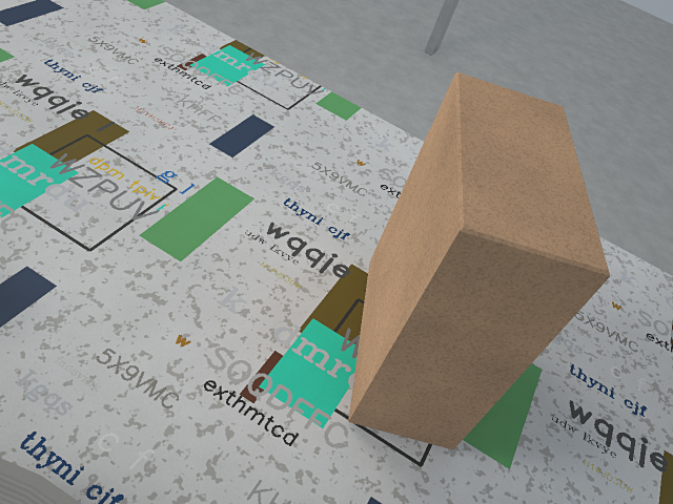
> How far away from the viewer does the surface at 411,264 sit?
roughly 18.5 centimetres
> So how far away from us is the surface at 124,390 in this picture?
roughly 19.9 centimetres
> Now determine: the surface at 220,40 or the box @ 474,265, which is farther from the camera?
the surface at 220,40
